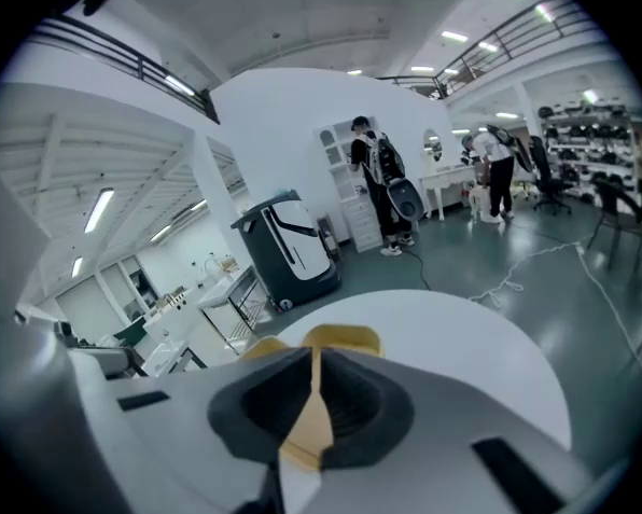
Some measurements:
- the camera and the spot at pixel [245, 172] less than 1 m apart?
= no
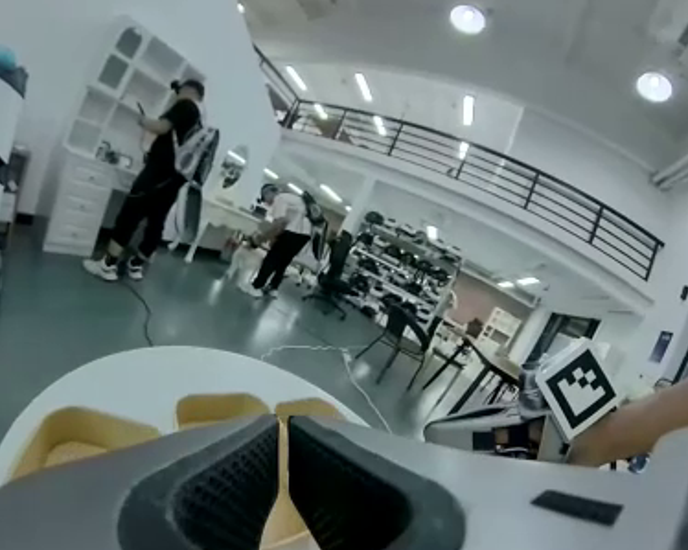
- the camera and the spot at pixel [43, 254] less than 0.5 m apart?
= no
